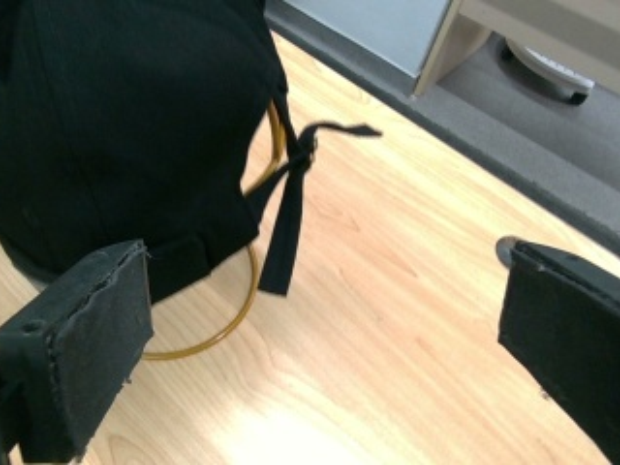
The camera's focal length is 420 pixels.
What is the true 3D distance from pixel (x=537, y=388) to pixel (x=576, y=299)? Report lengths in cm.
34 centimeters

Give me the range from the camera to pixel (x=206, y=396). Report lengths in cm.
31 centimeters

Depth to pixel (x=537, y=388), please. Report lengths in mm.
364 millimeters

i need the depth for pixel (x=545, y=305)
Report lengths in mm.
84 millimeters

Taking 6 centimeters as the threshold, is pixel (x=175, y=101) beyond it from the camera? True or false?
True

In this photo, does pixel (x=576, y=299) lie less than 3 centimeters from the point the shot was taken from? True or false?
False

